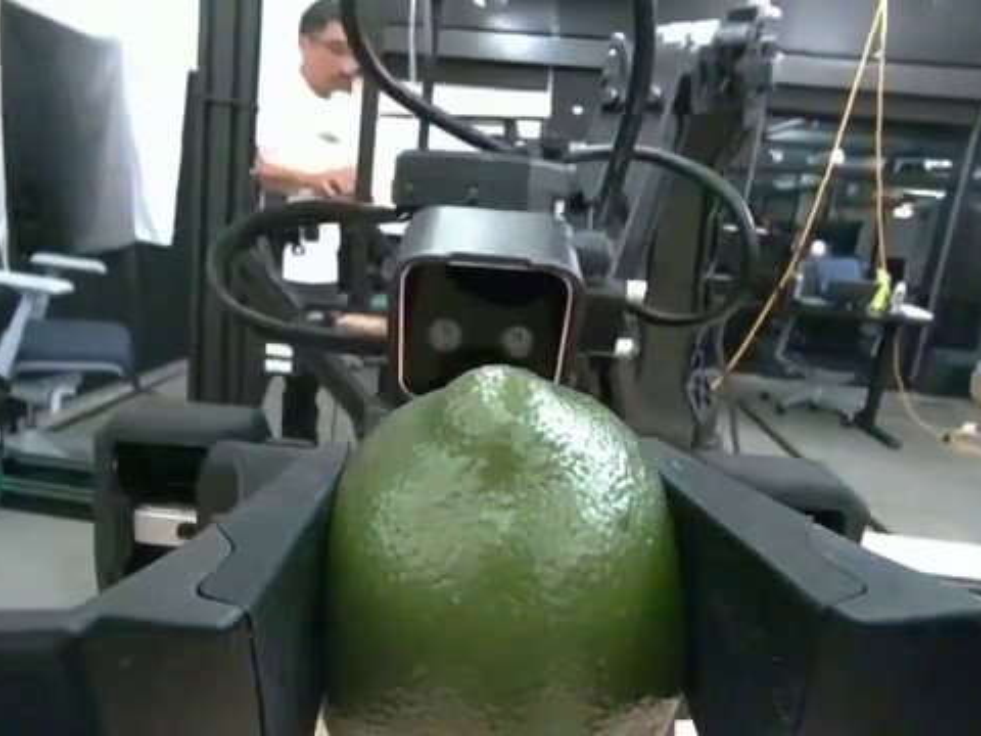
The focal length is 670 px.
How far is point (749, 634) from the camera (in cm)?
7.3
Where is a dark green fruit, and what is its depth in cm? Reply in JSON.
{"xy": [507, 634], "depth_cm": 7.4}
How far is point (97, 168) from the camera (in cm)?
295.7
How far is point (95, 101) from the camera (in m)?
2.92
